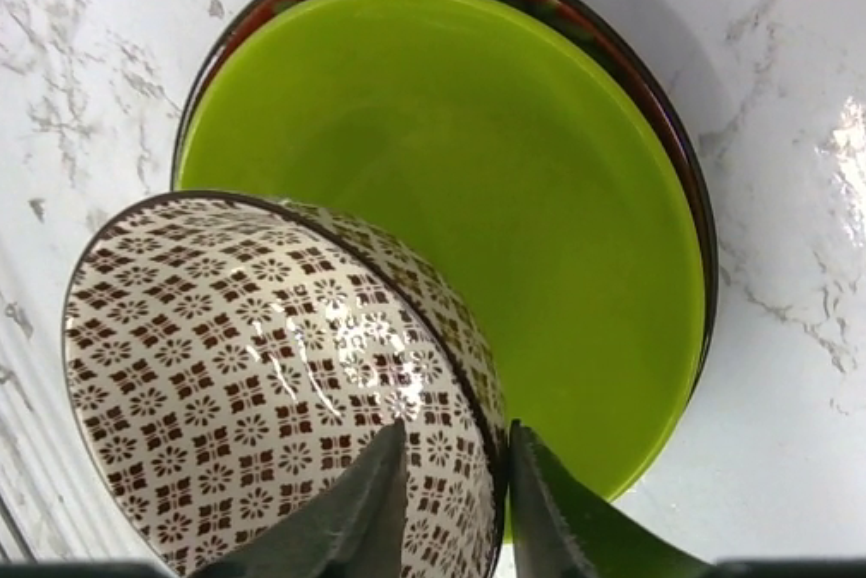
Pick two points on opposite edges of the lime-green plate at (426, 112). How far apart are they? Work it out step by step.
Physical size ≈ 13.0 cm
Edges: (259, 29), (699, 352)
Apparent size = √((699 - 259)² + (352 - 29)²) = 546 px
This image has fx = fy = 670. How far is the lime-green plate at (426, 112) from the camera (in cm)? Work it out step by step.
Distance = focal length × physical size / apparent size = 670 × 13.0 / 546 = 16.0 cm
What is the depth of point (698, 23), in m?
0.15
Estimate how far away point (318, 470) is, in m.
0.19
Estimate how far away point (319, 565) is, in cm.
7.5
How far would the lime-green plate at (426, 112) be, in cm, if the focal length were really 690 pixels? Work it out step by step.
Distance = focal length × physical size / apparent size = 690 × 13.0 / 546 = 16.4 cm
